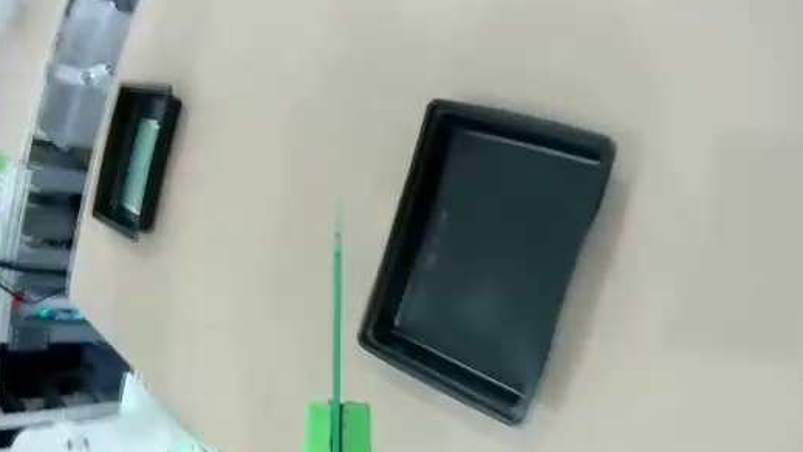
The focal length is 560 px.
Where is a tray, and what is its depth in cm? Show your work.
Pixel: (505, 186)
Endpoints: (443, 390), (526, 116)
Size in pixels = sqrt((526 - 443)^2 + (390 - 116)^2) = 286 px
Real size ≈ 18.8 cm
Depth = focal length * real size / size in pixels = 560 * 18.8 / 286 = 36.8 cm
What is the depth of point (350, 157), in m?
0.46
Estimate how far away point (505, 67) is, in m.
0.37
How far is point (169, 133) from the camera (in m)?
0.62
